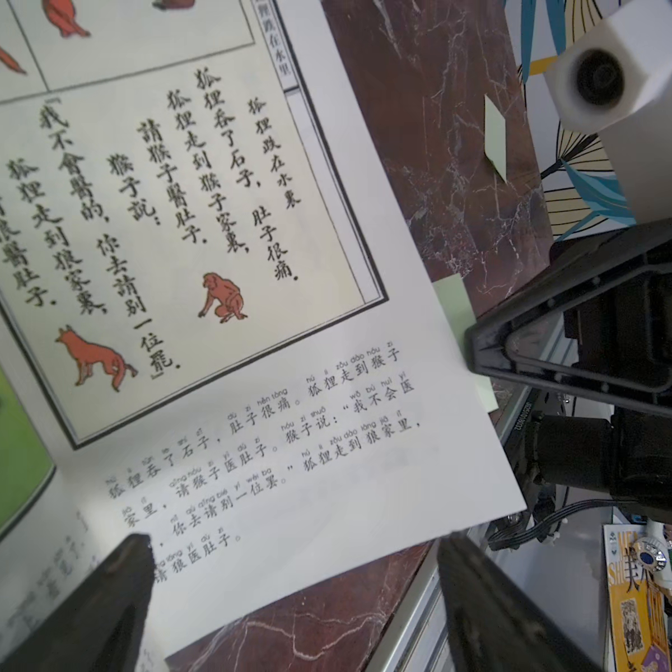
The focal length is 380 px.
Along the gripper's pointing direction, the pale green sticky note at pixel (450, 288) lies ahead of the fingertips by 8.0 centimetres.
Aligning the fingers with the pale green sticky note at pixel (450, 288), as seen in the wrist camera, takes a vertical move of 3.6 centimetres up.
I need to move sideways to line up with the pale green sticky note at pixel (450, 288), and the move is 6.2 centimetres right.
